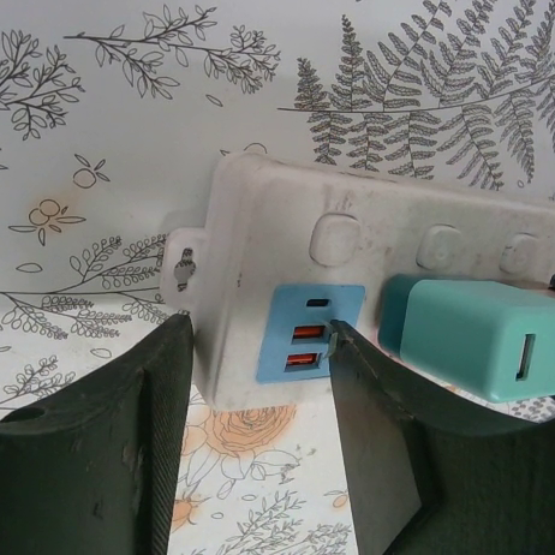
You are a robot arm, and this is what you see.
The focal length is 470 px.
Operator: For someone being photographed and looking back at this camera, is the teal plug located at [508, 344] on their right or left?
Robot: left
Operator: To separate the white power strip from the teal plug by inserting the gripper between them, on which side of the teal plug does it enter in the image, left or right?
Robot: left
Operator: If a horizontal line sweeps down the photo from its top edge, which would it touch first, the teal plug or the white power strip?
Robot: the white power strip
